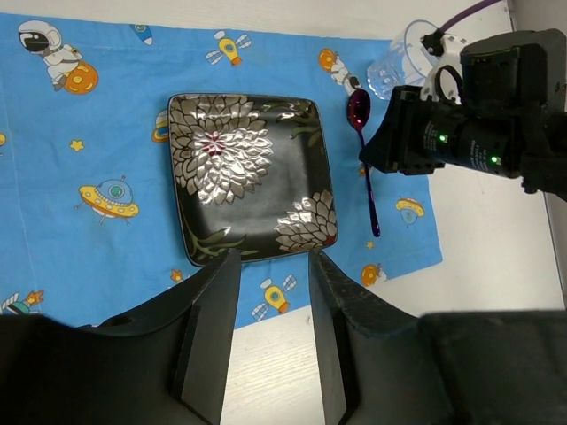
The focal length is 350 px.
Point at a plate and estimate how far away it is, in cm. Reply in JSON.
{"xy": [251, 164], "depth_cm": 41.5}
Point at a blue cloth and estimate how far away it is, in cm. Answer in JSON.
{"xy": [73, 269], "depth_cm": 33.6}
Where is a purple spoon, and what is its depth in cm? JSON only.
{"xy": [359, 101], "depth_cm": 49.0}
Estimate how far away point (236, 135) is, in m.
0.409
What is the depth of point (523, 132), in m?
0.283
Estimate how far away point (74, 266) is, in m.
0.337
